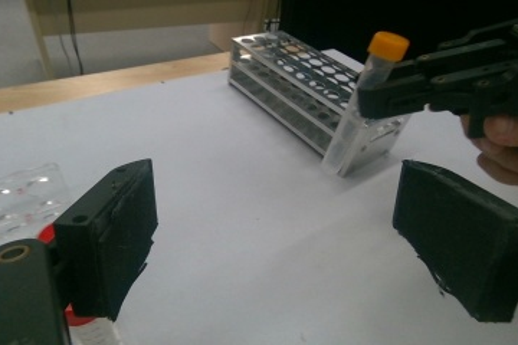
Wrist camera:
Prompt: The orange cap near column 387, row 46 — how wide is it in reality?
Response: 2.1 cm

